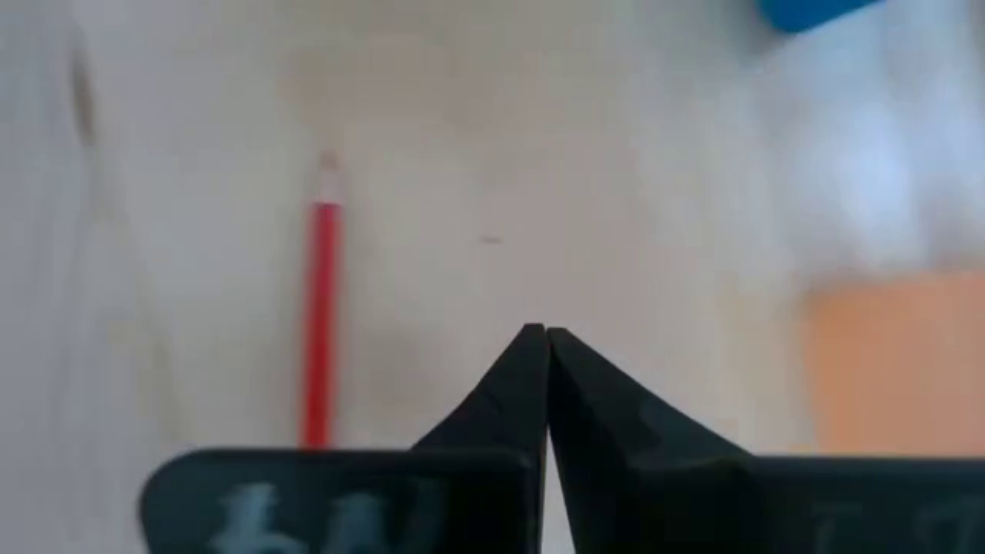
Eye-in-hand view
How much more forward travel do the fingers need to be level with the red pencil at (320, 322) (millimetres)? 34 mm
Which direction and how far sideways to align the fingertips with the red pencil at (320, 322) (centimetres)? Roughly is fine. left: 6 cm
